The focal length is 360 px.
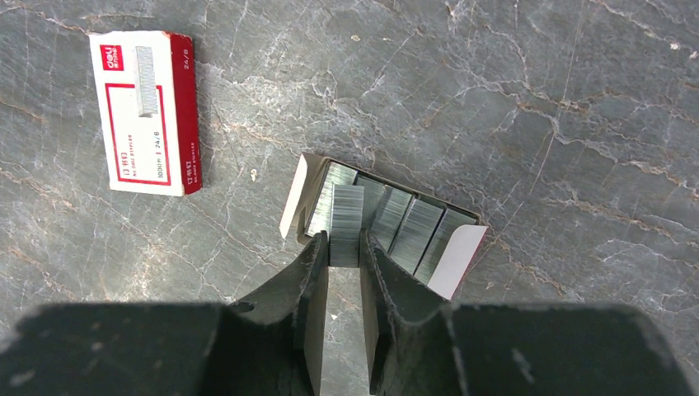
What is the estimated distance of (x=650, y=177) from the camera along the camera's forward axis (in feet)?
0.45

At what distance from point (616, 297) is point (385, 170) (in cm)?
11.4

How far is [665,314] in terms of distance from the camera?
0.15 m

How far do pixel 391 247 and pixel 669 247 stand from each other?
0.11 metres

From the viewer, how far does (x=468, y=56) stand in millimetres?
138

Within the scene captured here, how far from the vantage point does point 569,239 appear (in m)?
0.15

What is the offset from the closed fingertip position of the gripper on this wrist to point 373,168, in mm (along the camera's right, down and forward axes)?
(13, -30, 6)

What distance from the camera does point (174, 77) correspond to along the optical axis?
145 mm

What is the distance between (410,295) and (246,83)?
118 mm

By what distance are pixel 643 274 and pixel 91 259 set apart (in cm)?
26.9

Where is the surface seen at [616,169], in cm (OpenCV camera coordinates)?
(10.6, -1.2, 13.9)

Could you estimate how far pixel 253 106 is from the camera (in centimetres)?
15.7

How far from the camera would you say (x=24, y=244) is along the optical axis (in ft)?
0.66

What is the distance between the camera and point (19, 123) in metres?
0.18

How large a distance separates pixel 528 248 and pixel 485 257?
18 mm

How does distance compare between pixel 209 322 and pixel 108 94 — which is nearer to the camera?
pixel 209 322

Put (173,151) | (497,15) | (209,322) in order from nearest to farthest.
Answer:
(209,322) → (497,15) → (173,151)

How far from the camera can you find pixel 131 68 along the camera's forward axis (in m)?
0.15

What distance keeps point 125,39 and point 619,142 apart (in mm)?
200

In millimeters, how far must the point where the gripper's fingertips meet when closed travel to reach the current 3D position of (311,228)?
19

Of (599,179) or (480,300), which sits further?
(480,300)

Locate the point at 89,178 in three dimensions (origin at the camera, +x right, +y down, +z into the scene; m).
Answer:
(-0.133, -0.011, 0.182)

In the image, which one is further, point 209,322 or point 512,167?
point 512,167

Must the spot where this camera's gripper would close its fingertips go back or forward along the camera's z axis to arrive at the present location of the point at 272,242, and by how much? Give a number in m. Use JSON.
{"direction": "forward", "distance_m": 0.024}

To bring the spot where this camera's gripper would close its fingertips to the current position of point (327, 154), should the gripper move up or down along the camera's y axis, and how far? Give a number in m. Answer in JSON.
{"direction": "up", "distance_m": 0.036}

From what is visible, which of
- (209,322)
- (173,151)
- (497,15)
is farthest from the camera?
(173,151)

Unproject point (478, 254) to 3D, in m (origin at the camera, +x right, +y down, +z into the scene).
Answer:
(0.058, 0.024, 0.158)
